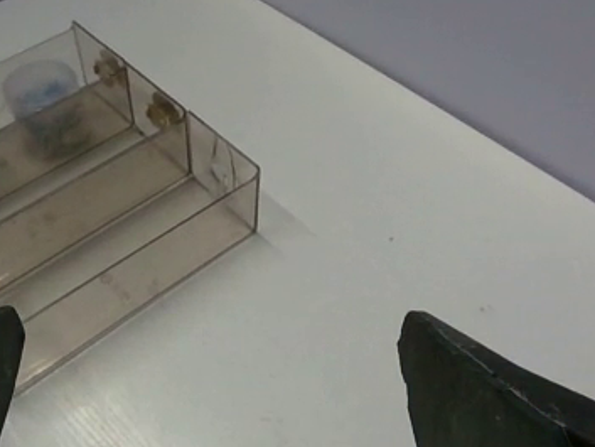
Which one is deeper in the image, the point at (132,37) or the point at (294,442)? The point at (132,37).
In this picture, how far from the camera is the point at (535,73) in cm? 51.8 cm.
What distance is the point at (37,86) from the camera at in cm? 51.5 cm.
